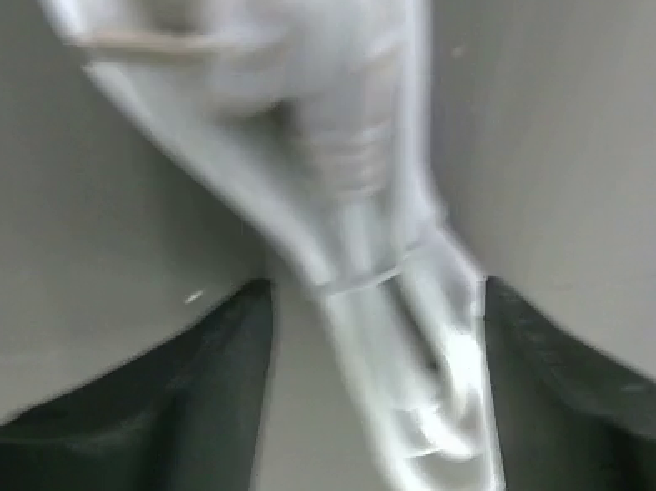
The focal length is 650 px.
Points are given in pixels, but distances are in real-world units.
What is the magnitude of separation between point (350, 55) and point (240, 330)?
0.161ft

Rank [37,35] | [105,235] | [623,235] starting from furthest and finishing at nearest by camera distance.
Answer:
[623,235] → [105,235] → [37,35]

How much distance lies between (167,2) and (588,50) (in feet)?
0.341

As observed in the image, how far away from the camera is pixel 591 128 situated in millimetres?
166

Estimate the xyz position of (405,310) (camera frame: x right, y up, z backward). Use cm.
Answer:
(1.7, -1.4, -13.9)

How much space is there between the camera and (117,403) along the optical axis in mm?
81

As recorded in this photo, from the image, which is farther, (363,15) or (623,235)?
(623,235)

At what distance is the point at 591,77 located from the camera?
156 millimetres

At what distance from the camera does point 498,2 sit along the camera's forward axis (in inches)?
5.32

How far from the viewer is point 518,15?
0.455 feet

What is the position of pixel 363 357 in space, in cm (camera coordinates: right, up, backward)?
(0.8, -2.4, -14.2)

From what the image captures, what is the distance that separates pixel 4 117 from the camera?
11.2 centimetres

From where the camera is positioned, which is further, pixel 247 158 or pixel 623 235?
pixel 623 235

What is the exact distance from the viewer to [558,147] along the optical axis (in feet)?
0.541

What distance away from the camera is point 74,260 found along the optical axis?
0.131 m

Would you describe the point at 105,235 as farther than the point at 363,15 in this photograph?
Yes

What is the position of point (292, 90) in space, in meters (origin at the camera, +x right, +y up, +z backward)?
(-0.006, 0.024, -0.101)

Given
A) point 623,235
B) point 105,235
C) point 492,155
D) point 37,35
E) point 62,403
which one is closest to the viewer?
point 62,403

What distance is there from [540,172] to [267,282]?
78mm

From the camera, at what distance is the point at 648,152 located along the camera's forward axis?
0.179 m

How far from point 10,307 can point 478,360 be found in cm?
10.0
